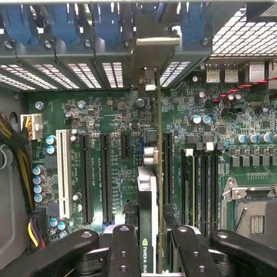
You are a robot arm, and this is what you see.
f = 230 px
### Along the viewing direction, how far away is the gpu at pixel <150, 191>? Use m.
0.132

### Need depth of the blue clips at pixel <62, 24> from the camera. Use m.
0.103

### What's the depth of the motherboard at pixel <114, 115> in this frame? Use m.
0.227

